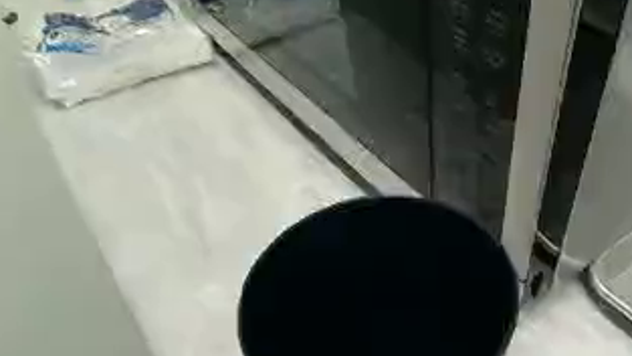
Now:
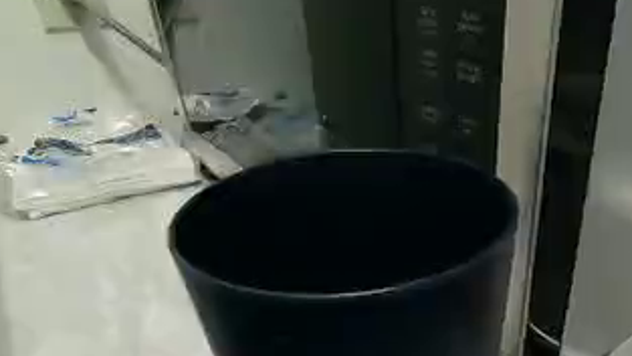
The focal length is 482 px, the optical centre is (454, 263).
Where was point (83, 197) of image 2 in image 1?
[110, 82]
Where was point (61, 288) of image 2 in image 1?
[121, 183]
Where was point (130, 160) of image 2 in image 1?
[146, 43]
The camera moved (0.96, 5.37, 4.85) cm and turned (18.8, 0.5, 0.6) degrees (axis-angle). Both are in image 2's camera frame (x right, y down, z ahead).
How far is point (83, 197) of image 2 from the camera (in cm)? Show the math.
In image 1: (110, 82)
Lens distortion: small
With the camera's turn undone = (110, 82) rotated by (-18.8, -0.5, -0.6) degrees = (124, 251)
Parallax in y = 251 − 197 = 54 px
Pixels from centre = 251 − 263 = -12 px
Depth = (focal length × move down − pixels from centre × move ahead) / parallax = (482 × 5.37 − (-12) × 4.85) / 54 = (2588.34 − (-58.2)) / 54 = 2646.54 / 54 = 49.0 cm
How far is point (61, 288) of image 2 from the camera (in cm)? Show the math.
In image 1: (121, 183)
Lens distortion: small
With the camera's turn undone = (121, 183) rotated by (-18.8, -0.5, -0.6) degrees = (114, 346)
Parallax in y = 346 − 288 = 58 px
Pixels from centre = 346 − 263 = 83 px
Depth = (focal length × move down − pixels from centre × move ahead) / parallax = (482 × 5.37 − 83 × 4.85) / 58 = (2588.34 − 402.55) / 58 = 2185.79 / 58 = 37.7 cm
